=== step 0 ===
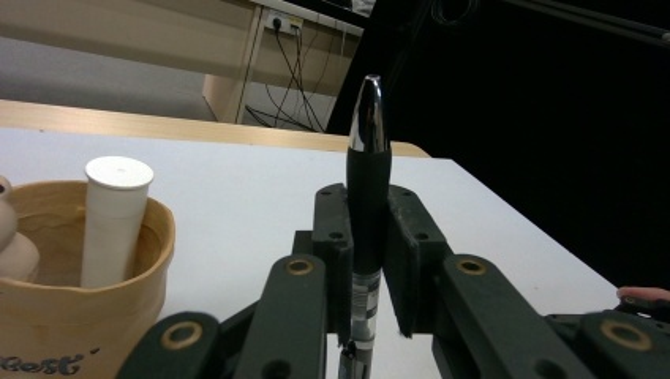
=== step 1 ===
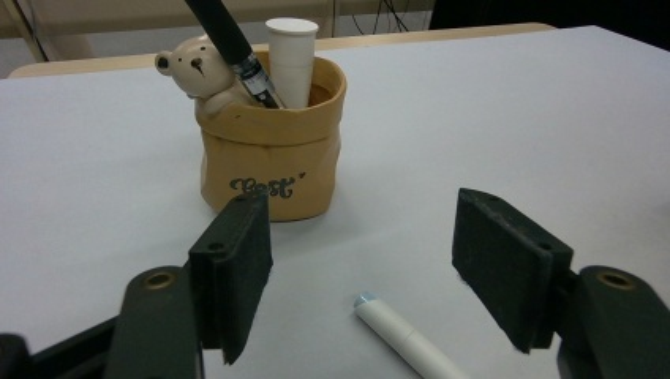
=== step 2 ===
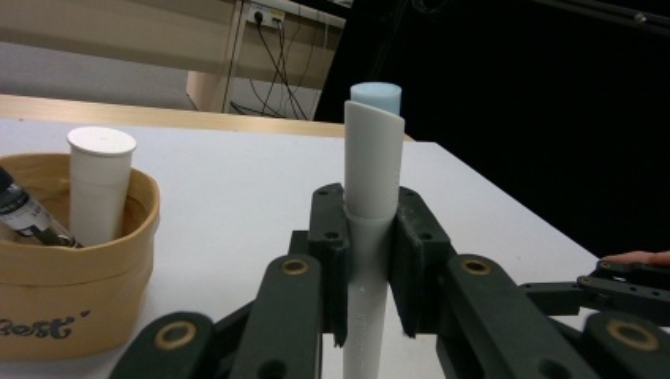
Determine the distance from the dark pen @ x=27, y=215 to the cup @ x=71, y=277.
About 0.030 meters
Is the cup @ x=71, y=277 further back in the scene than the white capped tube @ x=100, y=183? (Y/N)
N
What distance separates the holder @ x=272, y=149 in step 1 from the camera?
About 0.165 meters
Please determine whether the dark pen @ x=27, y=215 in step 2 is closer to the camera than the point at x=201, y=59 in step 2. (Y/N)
Y
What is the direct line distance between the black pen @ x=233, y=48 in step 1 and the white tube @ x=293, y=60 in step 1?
About 0.048 meters
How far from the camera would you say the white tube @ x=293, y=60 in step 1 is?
About 0.176 meters
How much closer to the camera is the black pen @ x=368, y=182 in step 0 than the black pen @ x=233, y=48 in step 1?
0.039 meters
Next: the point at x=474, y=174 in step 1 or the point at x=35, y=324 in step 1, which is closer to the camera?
The point at x=35, y=324 in step 1
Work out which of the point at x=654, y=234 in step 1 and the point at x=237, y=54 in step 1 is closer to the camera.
The point at x=237, y=54 in step 1
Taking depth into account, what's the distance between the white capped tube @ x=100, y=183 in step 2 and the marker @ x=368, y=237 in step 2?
About 0.134 meters
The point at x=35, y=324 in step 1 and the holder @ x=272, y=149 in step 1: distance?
About 0.134 meters
